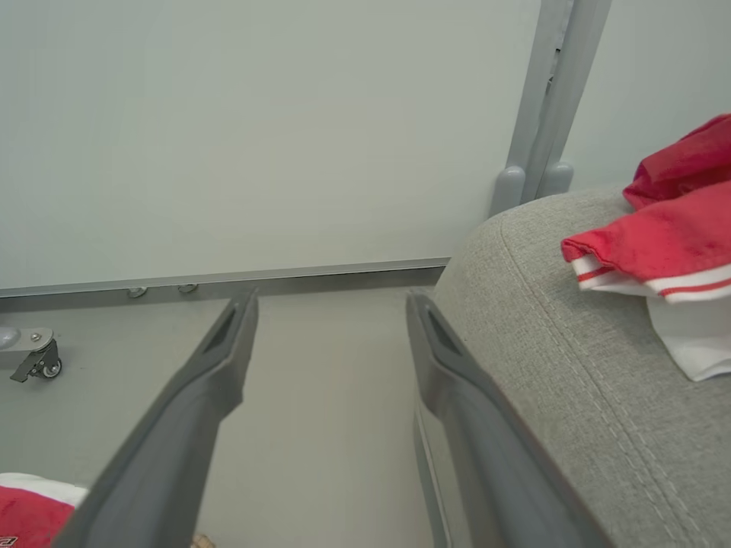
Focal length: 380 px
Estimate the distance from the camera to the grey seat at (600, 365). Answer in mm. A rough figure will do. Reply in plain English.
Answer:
It's about 190 millimetres away.
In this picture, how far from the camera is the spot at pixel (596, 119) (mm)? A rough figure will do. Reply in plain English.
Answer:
527 millimetres.
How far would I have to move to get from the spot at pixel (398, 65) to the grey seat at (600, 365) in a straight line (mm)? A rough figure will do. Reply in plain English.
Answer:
I'd say 403 millimetres.
